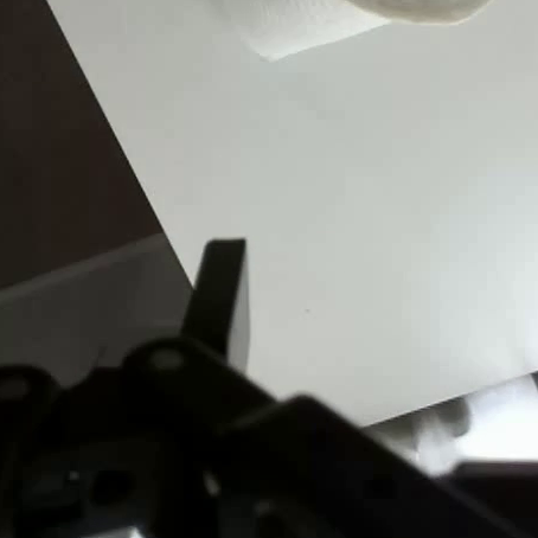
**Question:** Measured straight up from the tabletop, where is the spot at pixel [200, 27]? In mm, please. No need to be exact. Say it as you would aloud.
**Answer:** Zero millimetres.

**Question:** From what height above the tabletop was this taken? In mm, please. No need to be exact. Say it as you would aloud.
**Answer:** Six hundred forty-nine millimetres.

